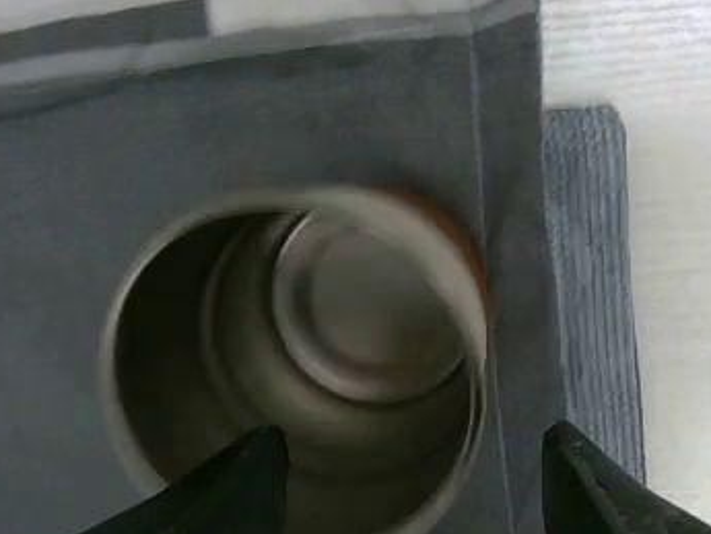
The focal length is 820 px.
<question>dist the surface at column 573, row 234 to the surface at column 423, row 287, in cm? Answer in JSON.</question>
<answer>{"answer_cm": 4.7}</answer>
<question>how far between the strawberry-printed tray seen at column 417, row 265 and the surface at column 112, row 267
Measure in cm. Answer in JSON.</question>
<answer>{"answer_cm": null}</answer>
<question>The surface at column 369, row 293 is how far from the surface at column 207, row 508, in cm? Answer in JSON.</question>
<answer>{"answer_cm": 14.7}</answer>
<question>Report the point-to-point distance between the cup seen at column 306, row 376 and the surface at column 202, row 351. Measure in cm. Answer in JSON.</question>
<answer>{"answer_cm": 3.5}</answer>
